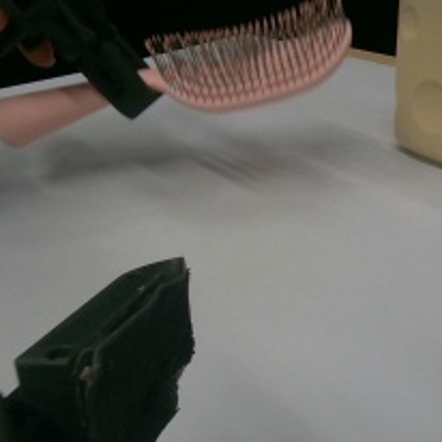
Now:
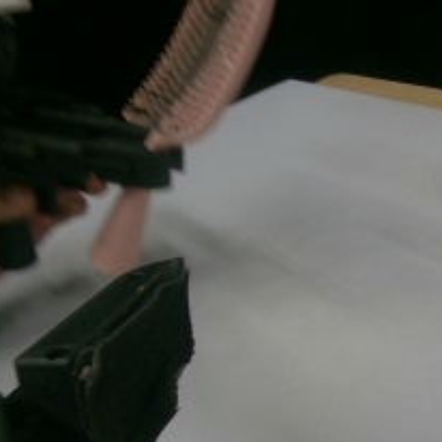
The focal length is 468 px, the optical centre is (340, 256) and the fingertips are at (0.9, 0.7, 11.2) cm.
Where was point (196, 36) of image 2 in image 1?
out of view
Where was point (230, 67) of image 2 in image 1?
out of view
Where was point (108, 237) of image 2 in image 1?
[9, 103]
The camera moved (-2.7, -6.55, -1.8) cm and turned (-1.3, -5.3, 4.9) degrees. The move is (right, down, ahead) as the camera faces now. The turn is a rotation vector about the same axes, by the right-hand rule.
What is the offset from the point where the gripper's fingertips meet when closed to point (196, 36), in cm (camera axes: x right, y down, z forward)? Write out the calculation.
Match in image 1: out of view, so can't triangulate
Depth by eye ≈ 23.2 cm
Right of the camera = (x - centre x) * depth / focal length = (196 - 340) * 23.2 / 468 = -7.1 cm
Down from the camera = (y - centre y) * depth / focal length = (36 - 256) * 23.2 / 468 = -10.9 cm
Offset = (right, down, depth) - fingertips = (-7.1, -10.9, 23.2) - (0.9, 0.7, 11.2) = (-8.0, -11.6, 12.0) cm
Would the fingertips close on that exact spot? no
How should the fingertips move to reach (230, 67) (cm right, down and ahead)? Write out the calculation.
Match in image 1: out of view, so can't triangulate
Depth by eye ≈ 21.6 cm
Right of the camera = (x - centre x) * depth / focal length = (230 - 340) * 21.6 / 468 = -5.1 cm
Down from the camera = (y - centre y) * depth / focal length = (67 - 256) * 21.6 / 468 = -8.7 cm
Offset = (right, down, depth) - fingertips = (-5.1, -8.7, 21.6) - (0.9, 0.7, 11.2) = (-6.0, -9.4, 10.4) cm
Would the fingertips close on that exact spot? no
